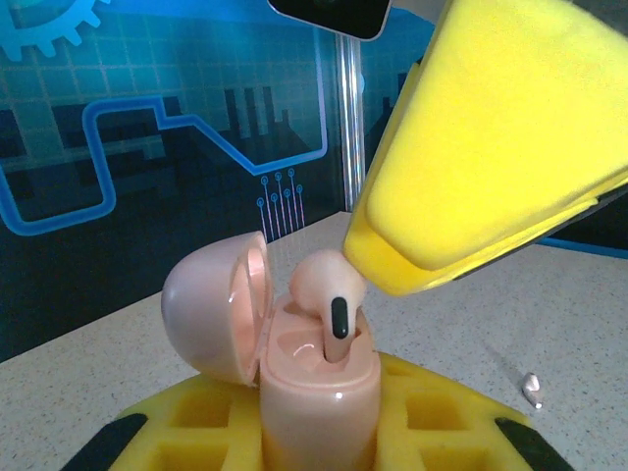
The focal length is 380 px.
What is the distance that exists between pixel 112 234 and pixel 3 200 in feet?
0.433

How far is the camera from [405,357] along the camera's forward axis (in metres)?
0.412

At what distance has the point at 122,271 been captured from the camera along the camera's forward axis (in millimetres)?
566

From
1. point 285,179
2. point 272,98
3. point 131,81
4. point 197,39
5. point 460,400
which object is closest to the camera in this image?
point 460,400

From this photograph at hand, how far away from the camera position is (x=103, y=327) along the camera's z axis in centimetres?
52.3

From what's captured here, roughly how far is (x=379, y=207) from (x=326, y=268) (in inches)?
0.80

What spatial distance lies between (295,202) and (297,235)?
0.072 meters

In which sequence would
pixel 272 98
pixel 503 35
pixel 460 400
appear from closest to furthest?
pixel 503 35, pixel 460 400, pixel 272 98

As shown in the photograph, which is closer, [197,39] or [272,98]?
[197,39]

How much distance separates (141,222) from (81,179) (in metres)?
0.102

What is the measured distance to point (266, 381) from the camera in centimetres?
6.0

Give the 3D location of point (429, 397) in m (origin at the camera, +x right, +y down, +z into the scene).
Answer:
(0.021, 0.030, 0.069)

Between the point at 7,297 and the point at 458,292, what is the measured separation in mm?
582

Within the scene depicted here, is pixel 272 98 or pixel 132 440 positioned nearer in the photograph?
pixel 132 440

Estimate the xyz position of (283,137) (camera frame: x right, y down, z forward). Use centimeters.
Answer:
(-6.2, -19.4, 76.3)

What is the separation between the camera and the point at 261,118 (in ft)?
2.349

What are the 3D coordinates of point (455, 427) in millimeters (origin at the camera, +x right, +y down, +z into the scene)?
(24, 33, 65)

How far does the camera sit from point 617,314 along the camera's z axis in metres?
0.446

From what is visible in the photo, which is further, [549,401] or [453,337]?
[453,337]

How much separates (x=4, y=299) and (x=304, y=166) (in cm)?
55.5

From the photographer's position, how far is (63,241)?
503 mm

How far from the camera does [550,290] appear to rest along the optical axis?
510 mm

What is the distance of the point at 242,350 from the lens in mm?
65
